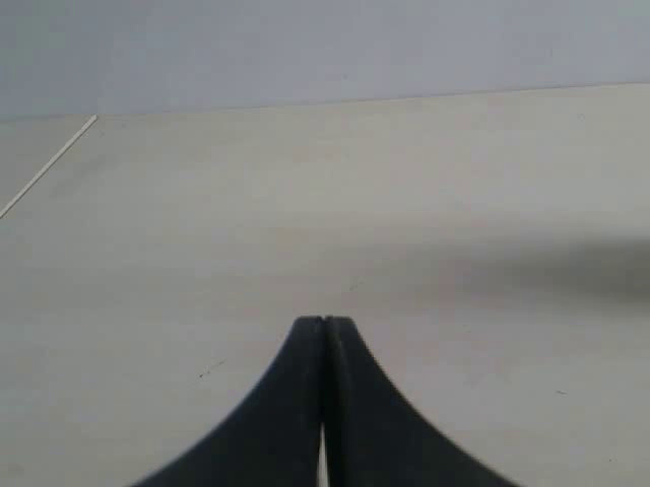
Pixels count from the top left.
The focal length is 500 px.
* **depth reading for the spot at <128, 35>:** 623 millimeters.
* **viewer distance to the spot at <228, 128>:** 632 millimeters.
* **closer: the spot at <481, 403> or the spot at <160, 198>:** The spot at <481, 403>.
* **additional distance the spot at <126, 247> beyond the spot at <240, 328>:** 91 millimeters.
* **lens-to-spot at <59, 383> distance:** 334 millimeters.
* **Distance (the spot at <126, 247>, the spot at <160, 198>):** 78 millimeters.
